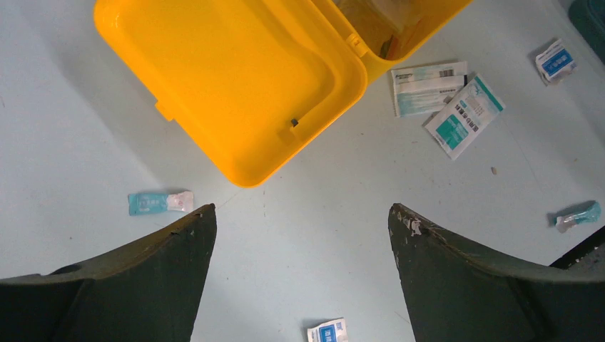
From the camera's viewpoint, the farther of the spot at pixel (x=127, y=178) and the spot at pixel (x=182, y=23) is the spot at pixel (x=127, y=178).
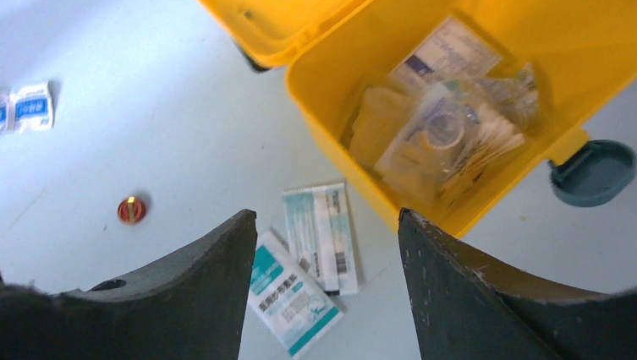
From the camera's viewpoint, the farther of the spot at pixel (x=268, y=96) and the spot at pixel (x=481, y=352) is the spot at pixel (x=268, y=96).
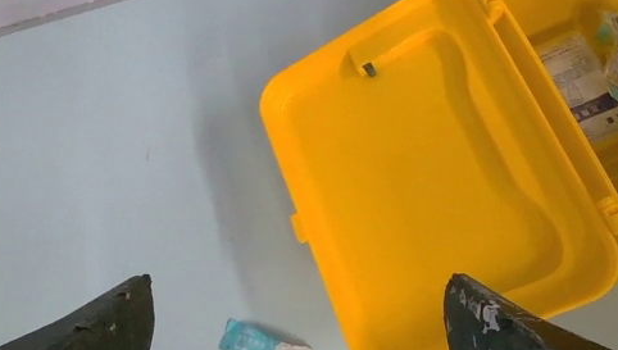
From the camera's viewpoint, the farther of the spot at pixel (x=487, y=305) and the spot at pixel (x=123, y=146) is the spot at pixel (x=123, y=146).
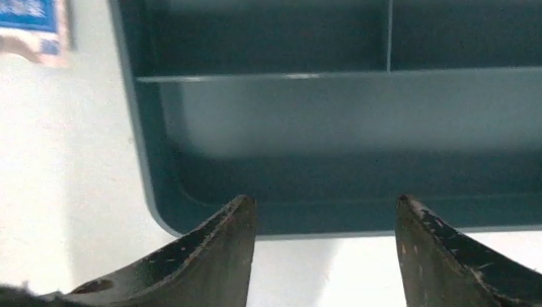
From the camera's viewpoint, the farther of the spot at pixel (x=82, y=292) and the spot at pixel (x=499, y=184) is the spot at pixel (x=499, y=184).
